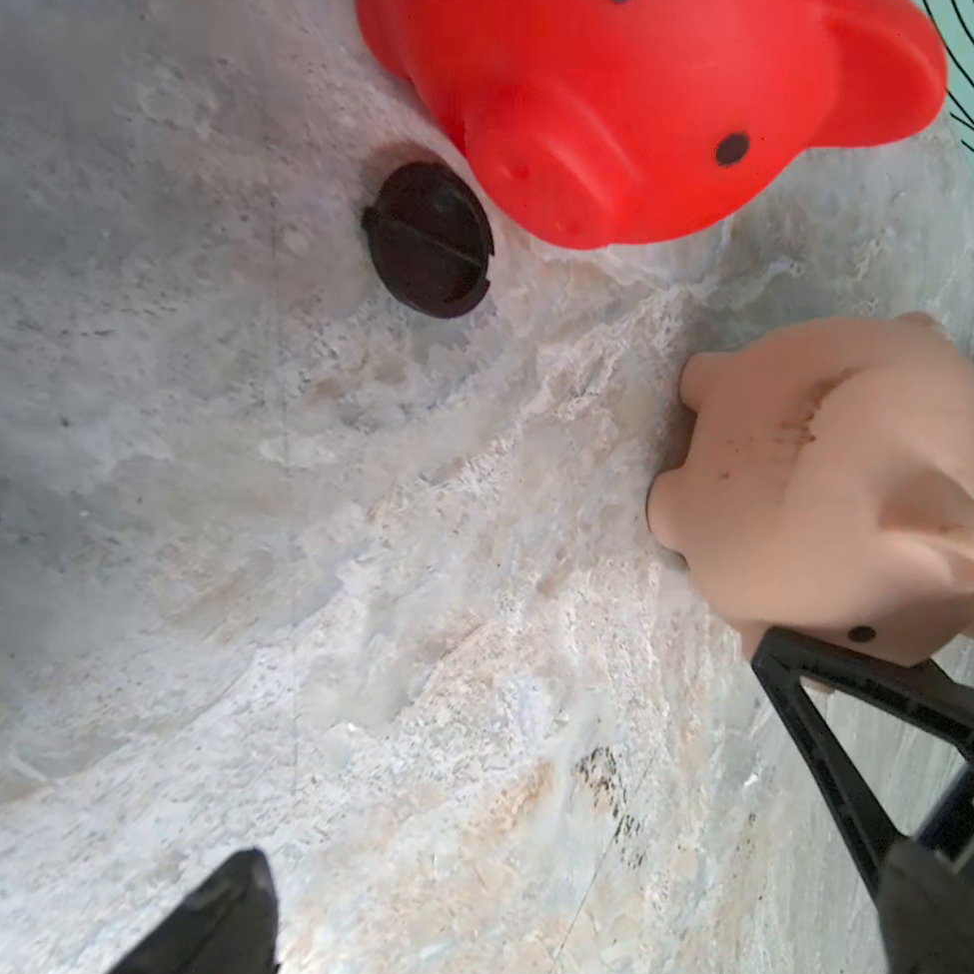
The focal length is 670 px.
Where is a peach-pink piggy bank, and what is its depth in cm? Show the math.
Position in the image: (826, 511)
Edge pixels: (824, 639), (830, 319)
Span in pixels = √((830 − 824)² + (639 − 319)²) = 320 px
Actual span ≈ 9.9 cm
Depth = focal length × actual span ÷ span in pixels = 670 × 9.9 ÷ 320 = 20.7 cm
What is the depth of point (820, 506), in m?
0.204
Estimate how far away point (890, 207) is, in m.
0.394
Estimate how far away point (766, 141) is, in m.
0.131
